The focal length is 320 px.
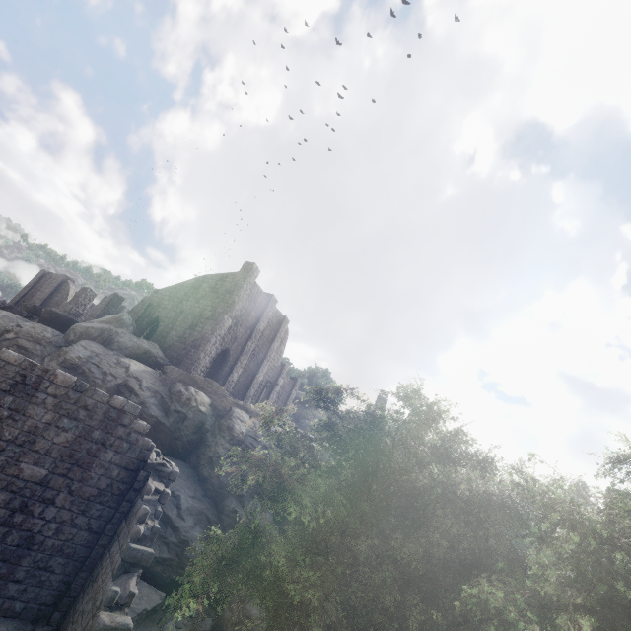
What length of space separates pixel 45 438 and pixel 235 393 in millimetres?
22249

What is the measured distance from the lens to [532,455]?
5.22 meters

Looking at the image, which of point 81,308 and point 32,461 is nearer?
point 32,461

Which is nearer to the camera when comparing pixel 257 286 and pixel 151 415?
pixel 151 415

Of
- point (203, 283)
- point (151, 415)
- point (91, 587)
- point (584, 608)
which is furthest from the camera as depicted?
point (203, 283)

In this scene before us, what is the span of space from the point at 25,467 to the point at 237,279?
2195 cm

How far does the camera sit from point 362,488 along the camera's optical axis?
30.7 feet

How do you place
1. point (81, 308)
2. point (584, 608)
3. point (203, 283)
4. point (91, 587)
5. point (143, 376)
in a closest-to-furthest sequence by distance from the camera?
1. point (584, 608)
2. point (91, 587)
3. point (143, 376)
4. point (203, 283)
5. point (81, 308)

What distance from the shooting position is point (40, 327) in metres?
21.0

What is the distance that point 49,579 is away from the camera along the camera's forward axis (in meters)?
10.2

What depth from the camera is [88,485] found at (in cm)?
1117

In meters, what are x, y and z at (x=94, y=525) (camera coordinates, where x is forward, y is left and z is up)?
(11.08, 7.77, -7.39)

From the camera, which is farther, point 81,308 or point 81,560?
point 81,308

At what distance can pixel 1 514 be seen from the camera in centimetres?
983

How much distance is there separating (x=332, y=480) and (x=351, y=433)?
1.51 metres

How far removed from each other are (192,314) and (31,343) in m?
12.0

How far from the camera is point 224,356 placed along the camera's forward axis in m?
30.6

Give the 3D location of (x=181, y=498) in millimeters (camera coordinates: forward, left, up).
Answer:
(16297, 6901, -9447)

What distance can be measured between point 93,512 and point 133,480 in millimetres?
1429

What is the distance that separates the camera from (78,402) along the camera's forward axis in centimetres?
1138

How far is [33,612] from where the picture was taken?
9.86 metres

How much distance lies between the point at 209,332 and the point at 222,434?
34.9ft

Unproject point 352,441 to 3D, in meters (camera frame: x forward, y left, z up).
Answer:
(9.87, -1.16, -3.93)
